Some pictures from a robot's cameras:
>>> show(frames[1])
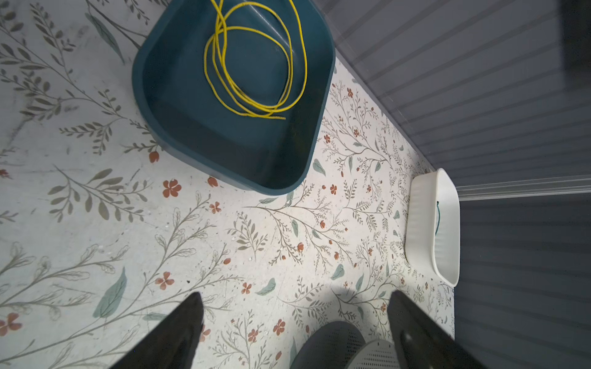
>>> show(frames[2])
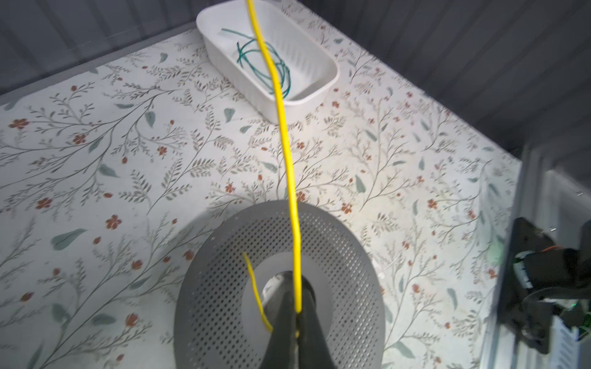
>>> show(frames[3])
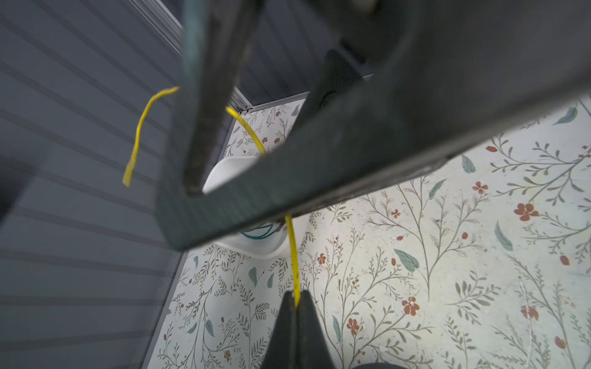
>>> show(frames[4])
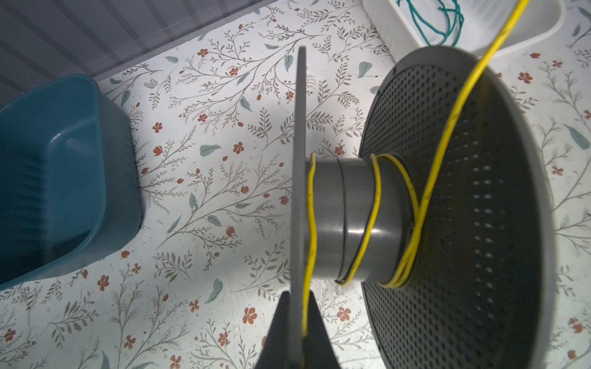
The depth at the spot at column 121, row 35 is 37.2 cm.
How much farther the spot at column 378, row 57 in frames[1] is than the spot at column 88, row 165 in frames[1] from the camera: 26.5 cm.
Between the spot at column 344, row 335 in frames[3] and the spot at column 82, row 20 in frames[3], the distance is 64.3 cm.
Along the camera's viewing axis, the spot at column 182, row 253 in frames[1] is 20.0 cm out.
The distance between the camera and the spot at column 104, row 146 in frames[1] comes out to 17.3 cm.
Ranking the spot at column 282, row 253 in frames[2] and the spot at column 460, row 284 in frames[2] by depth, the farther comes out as the spot at column 460, row 284 in frames[2].
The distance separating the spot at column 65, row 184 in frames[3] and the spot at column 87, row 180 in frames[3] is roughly 2.8 cm.
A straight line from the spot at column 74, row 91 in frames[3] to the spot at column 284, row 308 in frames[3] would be 50.9 cm long.
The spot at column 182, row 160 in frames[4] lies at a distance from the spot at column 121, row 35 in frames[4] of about 27.2 cm.
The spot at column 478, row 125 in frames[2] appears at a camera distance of 52.5 cm.
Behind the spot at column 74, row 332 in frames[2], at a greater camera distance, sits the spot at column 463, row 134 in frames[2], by 24.9 cm.
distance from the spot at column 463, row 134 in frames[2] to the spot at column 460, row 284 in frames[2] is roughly 31.0 cm
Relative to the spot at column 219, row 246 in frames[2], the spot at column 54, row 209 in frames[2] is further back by 4.3 cm.
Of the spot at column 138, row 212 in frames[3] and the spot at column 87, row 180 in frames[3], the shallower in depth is the spot at column 87, row 180 in frames[3].
